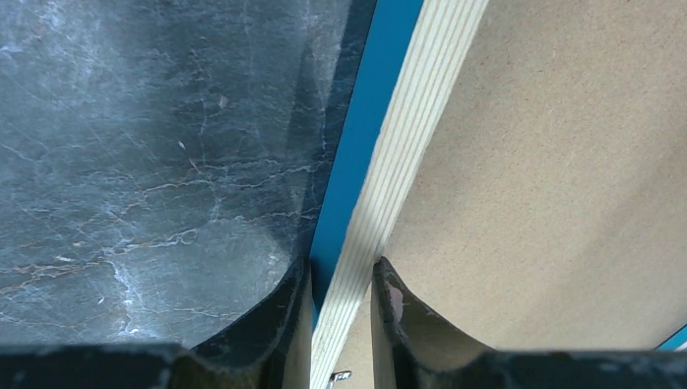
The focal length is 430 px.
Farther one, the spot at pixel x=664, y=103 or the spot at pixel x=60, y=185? spot at pixel x=664, y=103
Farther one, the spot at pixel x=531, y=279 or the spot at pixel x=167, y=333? spot at pixel x=531, y=279
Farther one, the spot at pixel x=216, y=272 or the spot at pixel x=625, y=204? spot at pixel x=625, y=204
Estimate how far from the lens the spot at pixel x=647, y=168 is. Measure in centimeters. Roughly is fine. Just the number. 18
